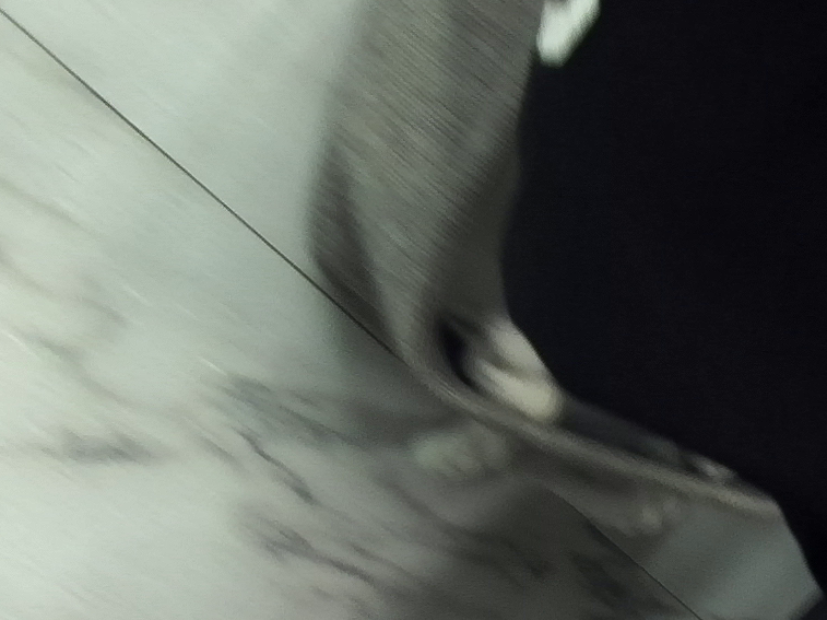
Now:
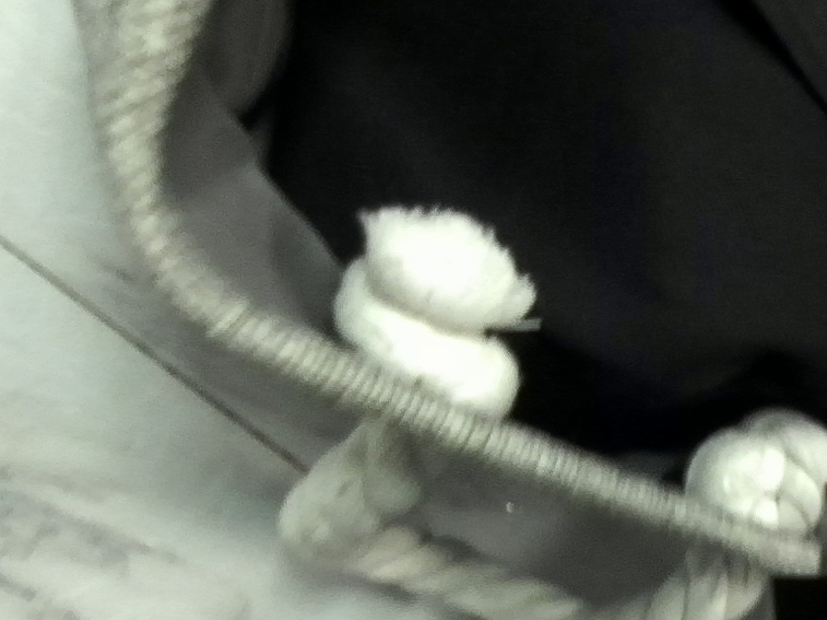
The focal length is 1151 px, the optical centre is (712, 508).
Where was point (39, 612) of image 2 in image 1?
[281, 474]
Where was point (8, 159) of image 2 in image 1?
[293, 213]
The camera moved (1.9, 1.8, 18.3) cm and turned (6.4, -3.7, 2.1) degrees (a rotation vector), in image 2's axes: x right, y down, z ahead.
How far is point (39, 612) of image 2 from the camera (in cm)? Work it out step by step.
Same point in image 1: (281, 474)
Lens distortion: small
With the camera's turn undone = (281, 474) rotated by (-6.4, 3.7, -2.1) degrees = (364, 616)
Parallax in x = 364 - 39 = 325 px
Pixels from centre = 364 - 712 = -348 px
Depth = (focal length * move right - pixels from centre * move ahead) / parallax = (1151 * 1.9 - (-348) * 18.3) / 325 = (2186.9 - (-6368.4)) / 325 = 8555.3 / 325 = 26.3 cm
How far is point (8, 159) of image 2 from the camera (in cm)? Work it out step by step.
Same point in image 1: (293, 213)
Lens distortion: small
With the camera's turn undone = (293, 213) rotated by (-6.4, 3.7, -2.1) degrees = (375, 365)
Parallax in x = 375 - 8 = 367 px
Pixels from centre = 375 - 712 = -337 px
Depth = (focal length * move right - pixels from centre * move ahead) / parallax = (1151 * 1.9 - (-337) * 18.3) / 367 = (2186.9 - (-6167.1)) / 367 = 8354 / 367 = 22.8 cm
